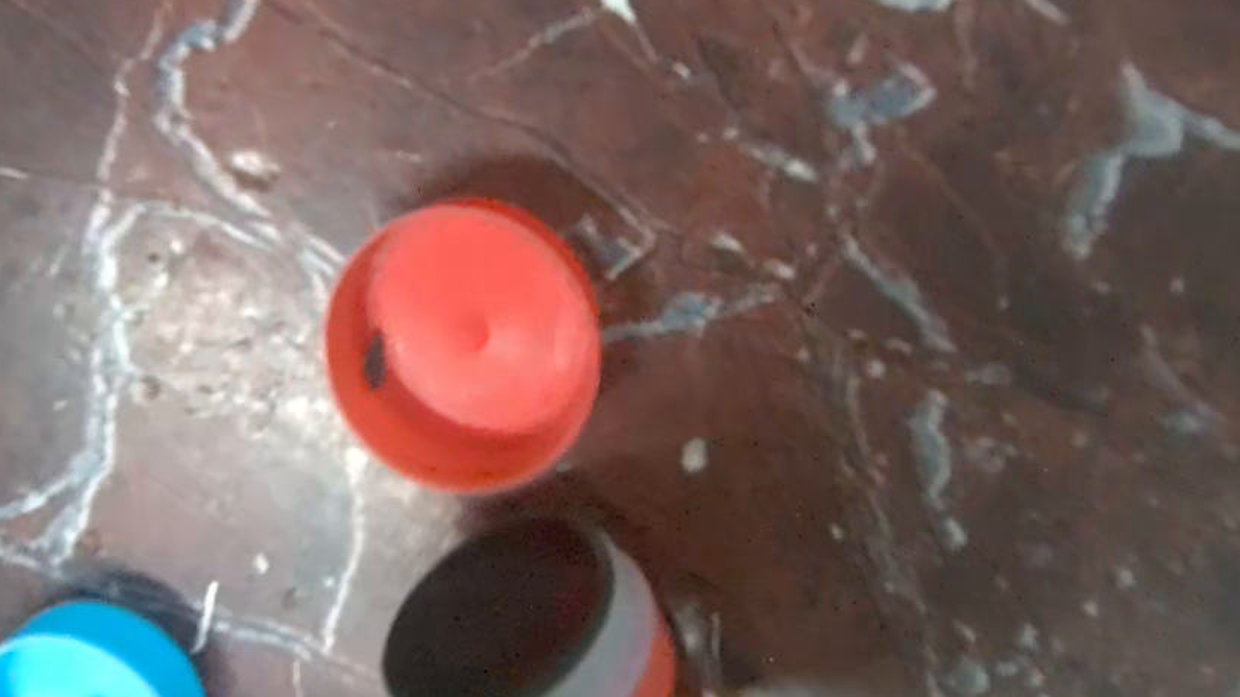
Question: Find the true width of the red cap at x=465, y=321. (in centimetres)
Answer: 2.7

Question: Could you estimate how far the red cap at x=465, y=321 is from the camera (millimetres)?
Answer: 99

